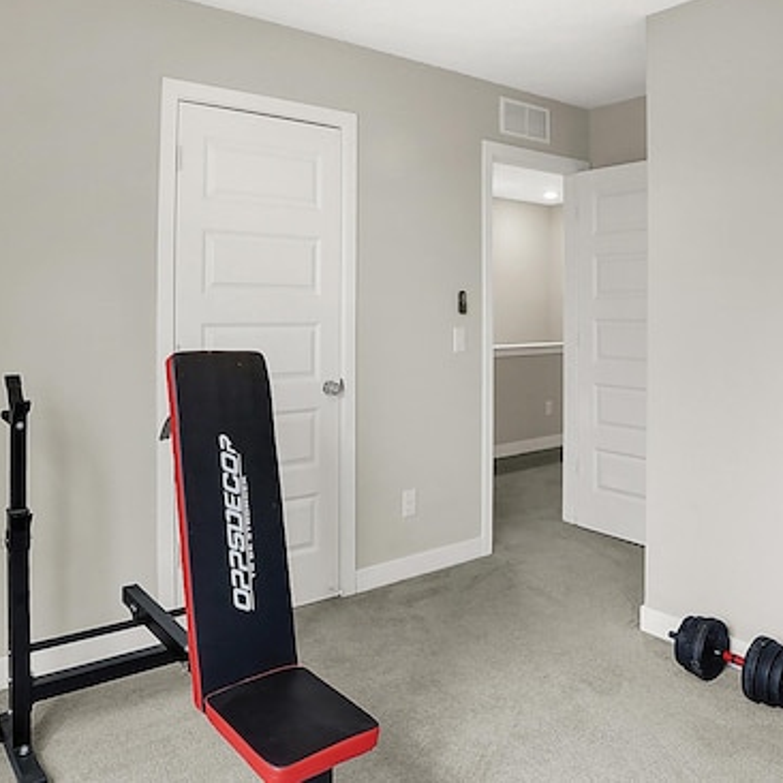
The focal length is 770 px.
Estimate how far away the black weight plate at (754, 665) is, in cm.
262.9
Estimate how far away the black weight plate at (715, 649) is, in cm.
279.1
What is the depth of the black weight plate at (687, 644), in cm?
281.4
